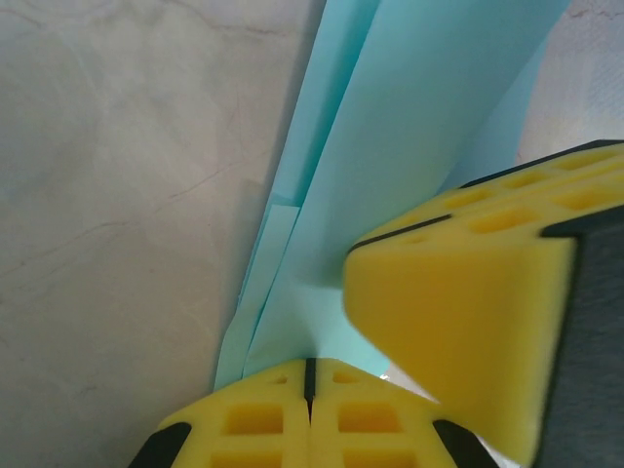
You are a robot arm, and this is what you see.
Between the marbled beige table located at column 117, row 195 and the spot at pixel column 533, row 124, what's closest to the camera?
the marbled beige table located at column 117, row 195
ok so the spot at pixel column 38, row 412 and the spot at pixel column 448, row 22, which one is further away from the camera in this shot
the spot at pixel column 448, row 22
I want to know how far the spot at pixel column 402, row 255 is from the camera.
6.5 centimetres
how far is it the marbled beige table located at column 117, row 195 to the spot at pixel column 402, row 255
4.6 centimetres
